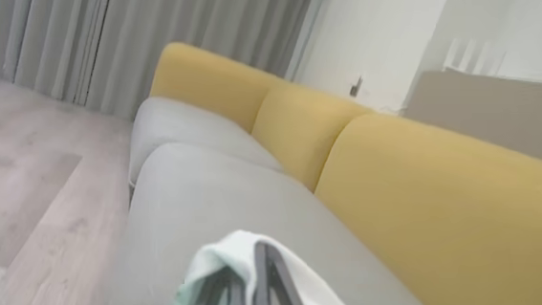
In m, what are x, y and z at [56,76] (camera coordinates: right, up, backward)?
(-1.528, 0.544, -3.346)

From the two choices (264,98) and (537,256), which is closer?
(537,256)

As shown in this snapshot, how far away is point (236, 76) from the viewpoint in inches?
110.13

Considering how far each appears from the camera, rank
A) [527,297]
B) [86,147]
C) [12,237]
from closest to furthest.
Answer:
[527,297]
[12,237]
[86,147]

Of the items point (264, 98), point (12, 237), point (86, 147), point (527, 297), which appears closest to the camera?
point (527, 297)

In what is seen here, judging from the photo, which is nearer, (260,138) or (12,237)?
(12,237)

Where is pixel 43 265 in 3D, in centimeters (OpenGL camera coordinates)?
(-58.7, -28.8, -114.5)

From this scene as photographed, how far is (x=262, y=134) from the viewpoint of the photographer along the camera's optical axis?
8.398 feet

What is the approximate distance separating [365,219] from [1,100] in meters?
2.381

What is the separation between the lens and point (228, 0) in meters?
3.532

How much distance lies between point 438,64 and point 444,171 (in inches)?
38.73

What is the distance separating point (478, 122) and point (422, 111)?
13.51 inches

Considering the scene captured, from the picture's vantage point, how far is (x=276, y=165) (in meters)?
1.781

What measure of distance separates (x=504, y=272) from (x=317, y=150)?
100.4cm

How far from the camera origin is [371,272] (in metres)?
0.903

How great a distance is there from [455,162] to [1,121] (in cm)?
213.8

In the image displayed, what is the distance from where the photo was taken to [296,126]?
2021 mm

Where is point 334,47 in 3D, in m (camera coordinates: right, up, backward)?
(0.369, 0.617, -2.922)

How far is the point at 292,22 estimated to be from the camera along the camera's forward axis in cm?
367.7

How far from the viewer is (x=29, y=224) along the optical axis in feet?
4.398

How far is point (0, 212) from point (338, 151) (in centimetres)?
109.5

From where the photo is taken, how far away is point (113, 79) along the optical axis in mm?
3451
